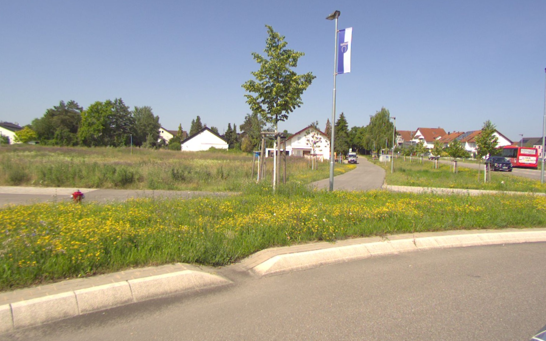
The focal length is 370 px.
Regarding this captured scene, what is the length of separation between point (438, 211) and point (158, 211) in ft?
18.6

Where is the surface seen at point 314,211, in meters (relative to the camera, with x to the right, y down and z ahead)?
(0.77, 0.73, 6.95)

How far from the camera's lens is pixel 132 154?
67107 mm

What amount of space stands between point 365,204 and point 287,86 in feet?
12.2

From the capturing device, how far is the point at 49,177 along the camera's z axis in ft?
57.3

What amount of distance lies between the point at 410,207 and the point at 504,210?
1.90m

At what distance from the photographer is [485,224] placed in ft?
24.5

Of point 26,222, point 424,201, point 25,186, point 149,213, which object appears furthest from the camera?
point 25,186

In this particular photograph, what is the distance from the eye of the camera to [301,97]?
977 cm

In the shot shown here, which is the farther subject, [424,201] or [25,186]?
[25,186]

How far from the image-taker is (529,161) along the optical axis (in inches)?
2119

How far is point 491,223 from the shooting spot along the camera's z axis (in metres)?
7.50

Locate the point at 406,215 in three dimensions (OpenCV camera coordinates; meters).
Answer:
(2.46, 0.80, 7.05)

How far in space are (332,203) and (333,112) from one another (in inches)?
209

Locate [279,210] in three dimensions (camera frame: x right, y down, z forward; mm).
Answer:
(113, 724, 6926)

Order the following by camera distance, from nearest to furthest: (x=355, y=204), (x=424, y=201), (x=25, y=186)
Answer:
(x=355, y=204)
(x=424, y=201)
(x=25, y=186)

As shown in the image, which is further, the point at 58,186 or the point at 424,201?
the point at 58,186

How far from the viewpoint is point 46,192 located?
1520cm

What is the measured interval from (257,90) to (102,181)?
11.2 m

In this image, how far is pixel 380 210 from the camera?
7241mm

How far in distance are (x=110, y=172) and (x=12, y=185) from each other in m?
4.63

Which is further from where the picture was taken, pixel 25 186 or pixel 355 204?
pixel 25 186

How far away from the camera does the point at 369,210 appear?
7083mm
